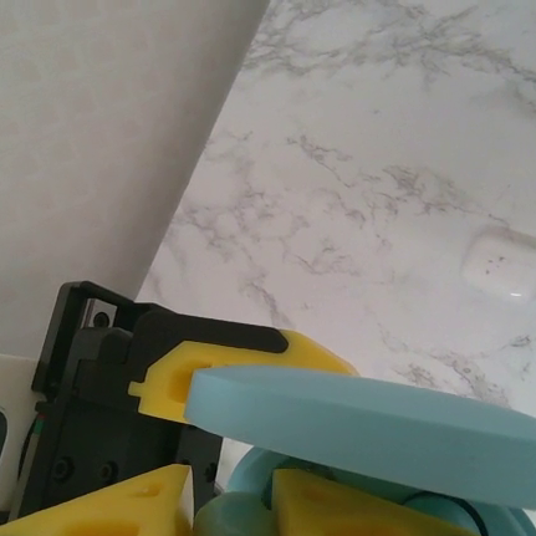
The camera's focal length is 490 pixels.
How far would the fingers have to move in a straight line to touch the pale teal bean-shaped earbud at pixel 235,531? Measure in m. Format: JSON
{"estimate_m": 0.010}
